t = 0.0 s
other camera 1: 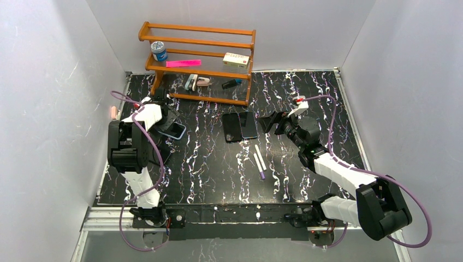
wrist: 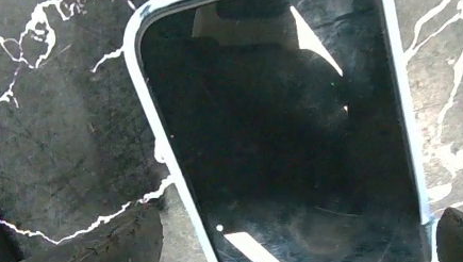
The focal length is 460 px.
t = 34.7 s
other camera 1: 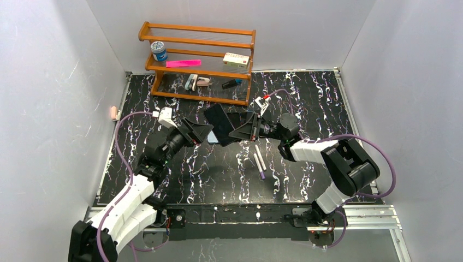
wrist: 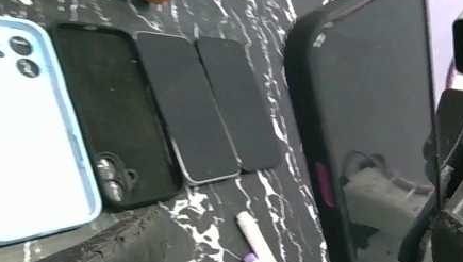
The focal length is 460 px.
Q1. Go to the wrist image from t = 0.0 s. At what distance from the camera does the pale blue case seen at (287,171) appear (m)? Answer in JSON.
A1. {"value_m": 0.144}

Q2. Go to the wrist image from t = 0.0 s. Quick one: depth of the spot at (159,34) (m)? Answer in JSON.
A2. {"value_m": 0.131}

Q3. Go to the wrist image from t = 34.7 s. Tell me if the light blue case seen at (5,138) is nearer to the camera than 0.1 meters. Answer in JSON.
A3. {"value": false}

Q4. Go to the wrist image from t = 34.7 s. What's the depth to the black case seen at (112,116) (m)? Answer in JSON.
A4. {"value_m": 0.377}

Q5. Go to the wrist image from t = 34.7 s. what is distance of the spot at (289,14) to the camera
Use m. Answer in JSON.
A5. {"value_m": 0.658}

